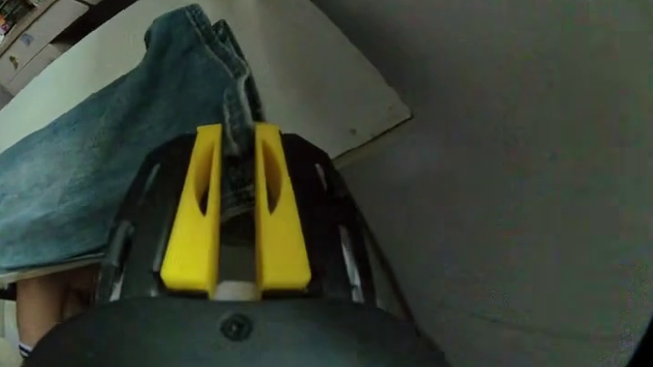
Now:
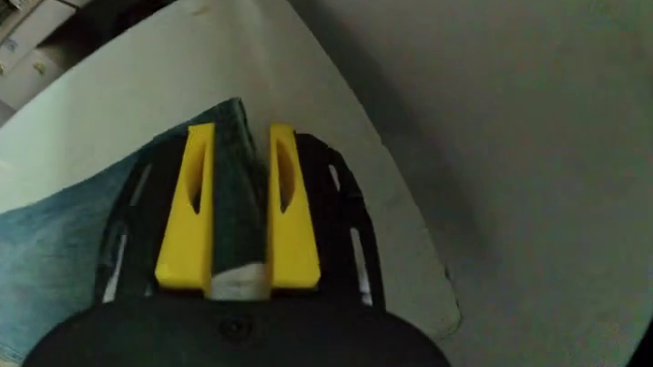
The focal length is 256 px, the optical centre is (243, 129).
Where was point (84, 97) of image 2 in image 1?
[113, 39]
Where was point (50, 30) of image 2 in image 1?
[64, 26]
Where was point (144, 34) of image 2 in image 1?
out of view
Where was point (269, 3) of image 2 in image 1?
out of view
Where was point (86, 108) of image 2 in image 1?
[116, 44]
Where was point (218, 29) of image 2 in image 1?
out of view
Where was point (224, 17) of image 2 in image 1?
out of view
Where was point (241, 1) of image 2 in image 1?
out of view
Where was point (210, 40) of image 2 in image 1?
out of view
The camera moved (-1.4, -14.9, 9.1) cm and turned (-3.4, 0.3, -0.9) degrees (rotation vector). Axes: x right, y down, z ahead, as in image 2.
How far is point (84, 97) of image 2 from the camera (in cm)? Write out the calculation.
Same point in image 1: (113, 39)
Lens distortion: too large to triangulate
Estimated depth ≈ 31.8 cm
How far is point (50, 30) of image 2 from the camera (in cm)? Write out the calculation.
Same point in image 1: (64, 26)
Lens distortion: too large to triangulate
Estimated depth ≈ 98.7 cm
